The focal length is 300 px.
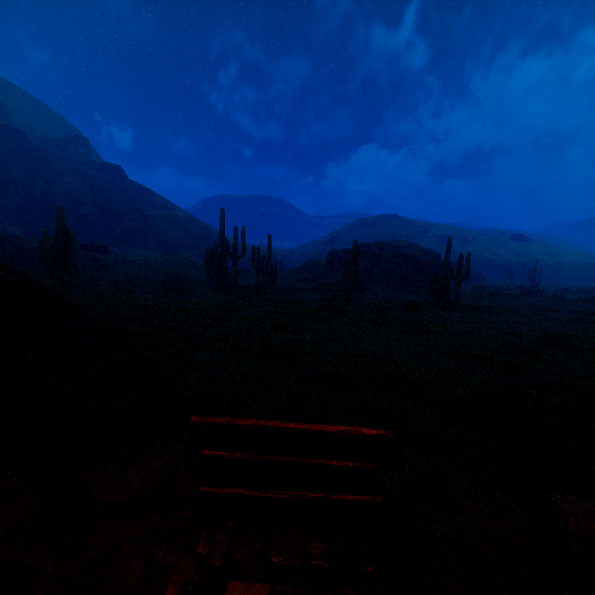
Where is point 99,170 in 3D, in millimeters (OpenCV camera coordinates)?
(-35861, -22928, 53750)

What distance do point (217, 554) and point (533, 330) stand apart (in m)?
13.6

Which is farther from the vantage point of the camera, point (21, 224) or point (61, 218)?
point (21, 224)

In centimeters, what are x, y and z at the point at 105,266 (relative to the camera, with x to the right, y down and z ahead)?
(-1696, -275, 2628)

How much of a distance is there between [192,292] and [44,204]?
1419 inches

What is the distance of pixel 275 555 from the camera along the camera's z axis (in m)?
1.75

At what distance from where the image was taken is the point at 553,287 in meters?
41.7

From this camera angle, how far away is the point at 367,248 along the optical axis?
1297 inches

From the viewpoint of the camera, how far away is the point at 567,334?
10727 mm

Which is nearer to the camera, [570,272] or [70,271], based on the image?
[70,271]

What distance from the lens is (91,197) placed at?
44469 millimetres

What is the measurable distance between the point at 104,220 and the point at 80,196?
17.4ft

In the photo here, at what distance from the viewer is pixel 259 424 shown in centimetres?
173

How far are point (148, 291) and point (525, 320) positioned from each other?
1983 centimetres

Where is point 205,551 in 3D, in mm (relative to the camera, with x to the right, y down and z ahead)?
(-543, 1507, 1764)

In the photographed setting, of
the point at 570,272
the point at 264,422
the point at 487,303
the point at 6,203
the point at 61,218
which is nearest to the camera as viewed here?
the point at 264,422

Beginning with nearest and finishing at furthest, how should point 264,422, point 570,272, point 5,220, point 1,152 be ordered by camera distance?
point 264,422, point 5,220, point 1,152, point 570,272

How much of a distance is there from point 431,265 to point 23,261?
31803mm

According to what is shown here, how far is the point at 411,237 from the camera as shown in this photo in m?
79.9

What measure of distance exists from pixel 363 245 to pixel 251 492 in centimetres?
3426

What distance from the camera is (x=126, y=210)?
155 ft

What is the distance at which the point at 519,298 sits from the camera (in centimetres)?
2194

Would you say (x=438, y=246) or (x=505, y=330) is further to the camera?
(x=438, y=246)
